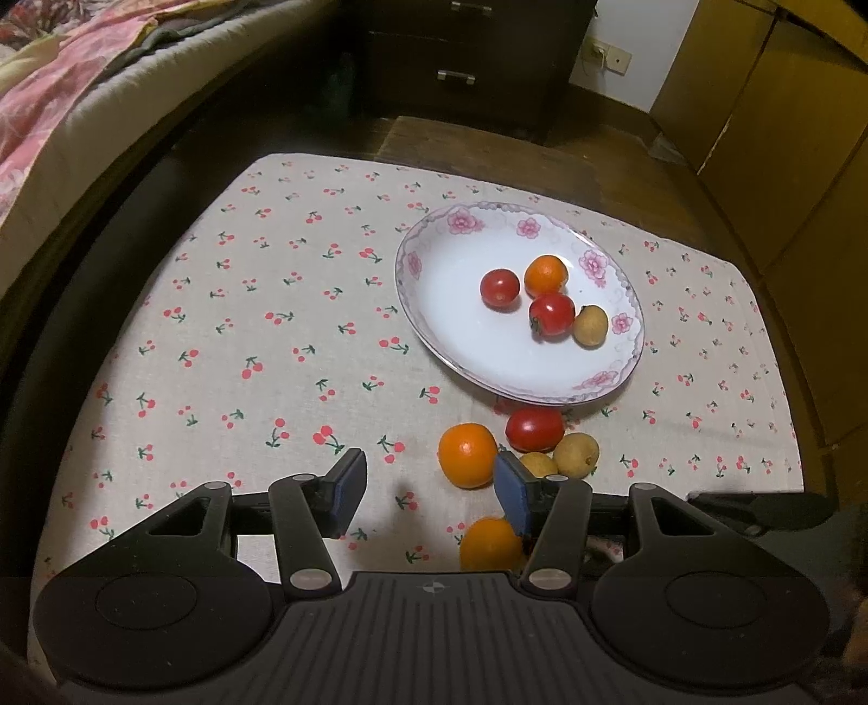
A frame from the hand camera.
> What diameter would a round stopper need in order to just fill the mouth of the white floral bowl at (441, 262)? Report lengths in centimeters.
17.7 centimeters
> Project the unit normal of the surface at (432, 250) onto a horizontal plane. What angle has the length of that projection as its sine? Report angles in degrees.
39°
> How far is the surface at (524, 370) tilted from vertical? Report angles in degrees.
85°
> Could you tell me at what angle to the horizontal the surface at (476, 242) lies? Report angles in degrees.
23°
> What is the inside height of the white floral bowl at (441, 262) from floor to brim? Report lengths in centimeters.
2.8 centimeters
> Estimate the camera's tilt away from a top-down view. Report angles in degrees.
34°
